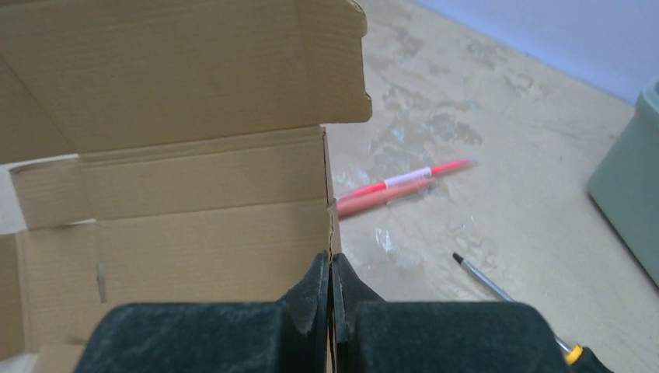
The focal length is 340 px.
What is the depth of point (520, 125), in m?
0.375
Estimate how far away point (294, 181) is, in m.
0.225
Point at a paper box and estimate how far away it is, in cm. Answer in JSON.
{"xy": [184, 89], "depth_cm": 19.1}
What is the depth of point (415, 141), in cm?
36.1
